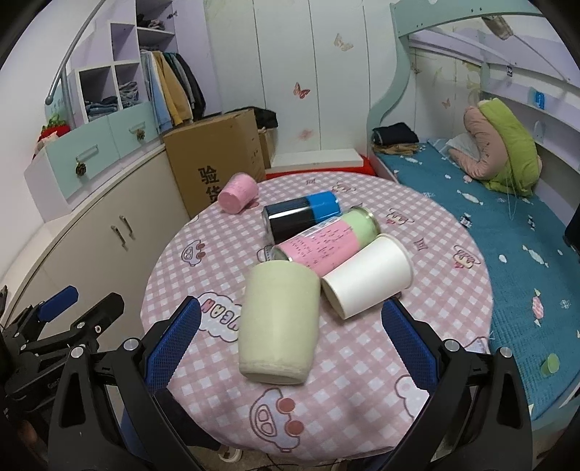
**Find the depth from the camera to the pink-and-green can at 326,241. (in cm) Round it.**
About 25 cm.

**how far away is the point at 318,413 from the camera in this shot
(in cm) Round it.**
Maybe 15 cm.

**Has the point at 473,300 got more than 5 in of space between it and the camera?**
Yep

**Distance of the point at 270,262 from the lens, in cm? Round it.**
About 21 cm from the camera.

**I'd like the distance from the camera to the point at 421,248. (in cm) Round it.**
30 cm from the camera.

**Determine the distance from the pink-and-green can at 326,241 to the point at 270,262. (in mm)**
My estimate is 72 mm.

